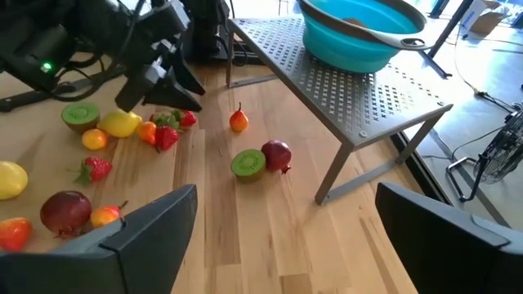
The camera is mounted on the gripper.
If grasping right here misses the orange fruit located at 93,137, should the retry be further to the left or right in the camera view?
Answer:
left
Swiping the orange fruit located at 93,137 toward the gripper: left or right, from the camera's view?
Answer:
right
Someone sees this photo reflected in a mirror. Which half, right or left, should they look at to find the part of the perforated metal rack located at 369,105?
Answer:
left
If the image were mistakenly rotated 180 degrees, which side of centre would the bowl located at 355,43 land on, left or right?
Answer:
left
